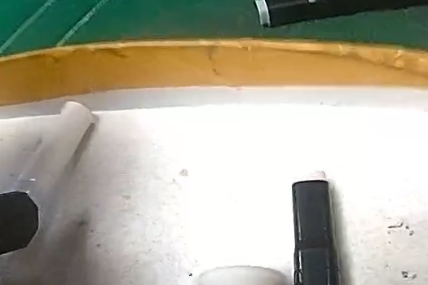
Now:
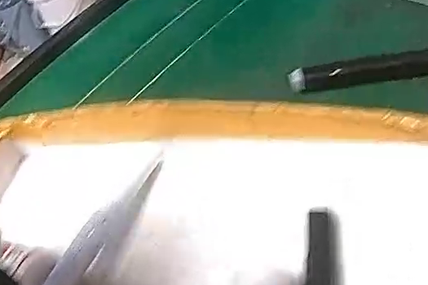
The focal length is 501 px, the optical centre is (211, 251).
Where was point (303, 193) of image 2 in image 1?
[287, 159]
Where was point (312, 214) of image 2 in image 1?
[301, 186]
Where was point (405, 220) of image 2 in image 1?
[422, 192]
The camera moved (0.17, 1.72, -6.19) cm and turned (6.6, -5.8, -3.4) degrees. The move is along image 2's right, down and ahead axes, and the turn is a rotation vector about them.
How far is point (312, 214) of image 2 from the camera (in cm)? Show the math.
Match in image 1: (301, 186)
Lens distortion: small
Without the rotation = (301, 186) rotated by (-6.6, 5.8, 3.4) degrees = (356, 250)
Shift in x = 356 - 312 = 44 px
Pixels from centre = 356 - 211 = 145 px
Depth = (focal length · move right - pixels from centre · move ahead) / shift = (501 · 0.17 - 145 · (-6.19)) / 44 = (85.17 - (-897.55)) / 44 = 982.72 / 44 = 22.3 cm
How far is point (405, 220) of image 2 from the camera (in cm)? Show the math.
Match in image 1: (422, 192)
Lens distortion: too large to triangulate
Depth by eye ≈ 22.2 cm
